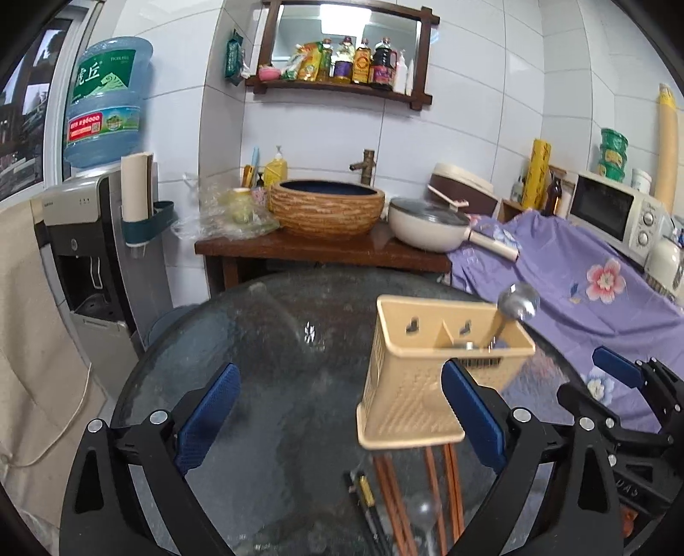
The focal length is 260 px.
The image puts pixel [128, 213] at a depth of 47.0 centimeters.
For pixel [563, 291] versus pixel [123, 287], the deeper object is pixel [563, 291].
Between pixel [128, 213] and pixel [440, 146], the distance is 120.2 centimeters.
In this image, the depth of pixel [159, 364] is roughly 30.2 centimeters.
